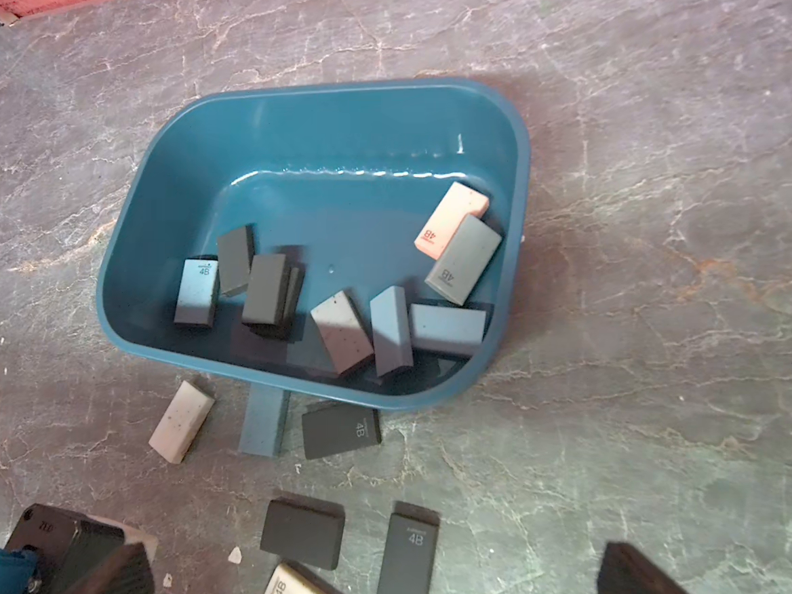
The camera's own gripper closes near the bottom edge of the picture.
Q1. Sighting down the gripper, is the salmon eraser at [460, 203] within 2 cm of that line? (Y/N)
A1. N

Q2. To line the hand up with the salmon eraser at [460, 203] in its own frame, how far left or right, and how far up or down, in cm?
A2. 5.1 cm to the right / 2.1 cm up

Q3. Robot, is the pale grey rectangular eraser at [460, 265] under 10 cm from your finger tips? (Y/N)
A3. N

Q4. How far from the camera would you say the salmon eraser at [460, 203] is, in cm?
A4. Around 27.7 cm

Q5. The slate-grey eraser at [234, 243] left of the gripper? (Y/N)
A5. Y

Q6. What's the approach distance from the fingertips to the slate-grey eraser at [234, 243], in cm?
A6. Around 24.8 cm

